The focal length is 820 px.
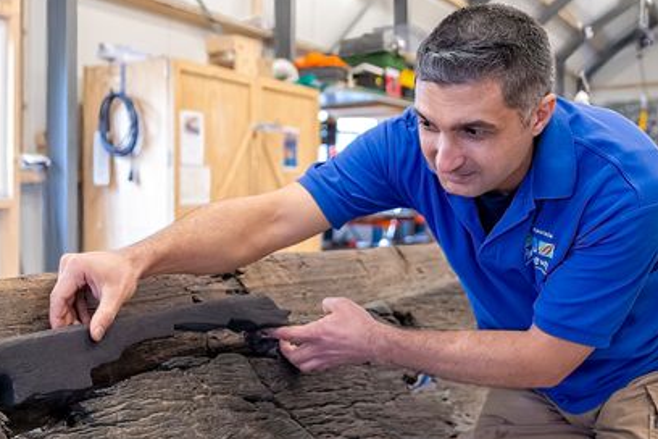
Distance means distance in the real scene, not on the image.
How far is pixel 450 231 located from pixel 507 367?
1.27 ft

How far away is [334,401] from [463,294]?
978mm

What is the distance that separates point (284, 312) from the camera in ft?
6.19

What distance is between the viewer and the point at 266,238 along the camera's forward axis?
196 centimetres

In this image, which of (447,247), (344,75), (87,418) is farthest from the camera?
(344,75)

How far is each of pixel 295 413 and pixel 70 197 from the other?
3419mm

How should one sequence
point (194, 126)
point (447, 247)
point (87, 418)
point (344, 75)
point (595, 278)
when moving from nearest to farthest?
point (87, 418) → point (595, 278) → point (447, 247) → point (194, 126) → point (344, 75)

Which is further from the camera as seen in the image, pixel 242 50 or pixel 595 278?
pixel 242 50

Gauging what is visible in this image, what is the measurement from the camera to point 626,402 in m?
2.03

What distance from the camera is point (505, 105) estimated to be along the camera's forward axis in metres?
1.65

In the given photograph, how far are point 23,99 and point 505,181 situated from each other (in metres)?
3.78

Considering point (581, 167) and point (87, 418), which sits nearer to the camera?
point (87, 418)

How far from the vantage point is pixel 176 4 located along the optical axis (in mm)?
5913

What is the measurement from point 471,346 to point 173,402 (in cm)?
63

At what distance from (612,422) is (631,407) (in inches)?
2.5

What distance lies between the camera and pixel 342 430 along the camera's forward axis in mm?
1888

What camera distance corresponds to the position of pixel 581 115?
73.3 inches

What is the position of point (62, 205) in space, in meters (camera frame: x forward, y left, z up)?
(4.84, 1.57, 0.08)

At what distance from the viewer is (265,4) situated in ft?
23.0

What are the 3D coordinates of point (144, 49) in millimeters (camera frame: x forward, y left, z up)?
(5787, 1296, 1193)

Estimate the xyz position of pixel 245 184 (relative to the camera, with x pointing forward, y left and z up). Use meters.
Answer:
(5.64, 0.57, 0.24)

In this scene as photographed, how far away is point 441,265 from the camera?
2941 mm

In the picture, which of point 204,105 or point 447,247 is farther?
point 204,105
